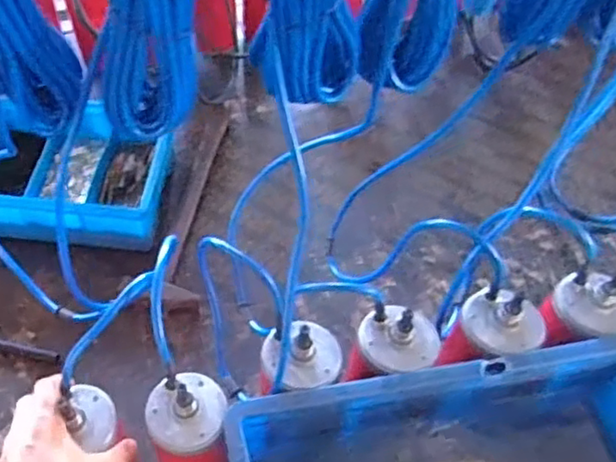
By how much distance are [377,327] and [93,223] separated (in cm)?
39.0

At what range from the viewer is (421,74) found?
522 mm

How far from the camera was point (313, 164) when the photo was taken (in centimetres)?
92.8

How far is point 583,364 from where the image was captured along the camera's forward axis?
60.7 cm

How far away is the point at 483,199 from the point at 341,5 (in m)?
0.523

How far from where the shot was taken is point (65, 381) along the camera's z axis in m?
0.506

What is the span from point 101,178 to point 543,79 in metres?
0.670

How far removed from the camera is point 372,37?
1.651 feet

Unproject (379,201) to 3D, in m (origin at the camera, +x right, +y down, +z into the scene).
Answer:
(0.090, -0.038, 0.864)

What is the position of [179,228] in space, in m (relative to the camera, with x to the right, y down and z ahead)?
(-0.177, -0.003, 0.824)

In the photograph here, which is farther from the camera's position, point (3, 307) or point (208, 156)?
point (208, 156)

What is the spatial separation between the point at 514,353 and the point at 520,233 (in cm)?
29.6

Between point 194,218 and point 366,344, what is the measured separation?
0.339 m

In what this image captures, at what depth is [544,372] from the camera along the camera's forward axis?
598mm

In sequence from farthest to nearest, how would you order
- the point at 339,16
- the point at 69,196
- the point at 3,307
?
the point at 69,196, the point at 3,307, the point at 339,16

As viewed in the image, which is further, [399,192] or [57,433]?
[399,192]

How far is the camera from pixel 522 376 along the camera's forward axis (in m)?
0.591

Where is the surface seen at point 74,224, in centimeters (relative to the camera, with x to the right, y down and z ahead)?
(-30.2, -0.9, 76.3)

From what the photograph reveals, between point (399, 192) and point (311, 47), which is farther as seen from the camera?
point (399, 192)

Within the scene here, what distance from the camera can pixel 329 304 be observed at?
80.3 centimetres

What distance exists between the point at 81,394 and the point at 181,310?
227 mm

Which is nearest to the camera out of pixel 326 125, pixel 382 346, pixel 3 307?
pixel 382 346

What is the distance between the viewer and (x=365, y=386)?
1.892 feet
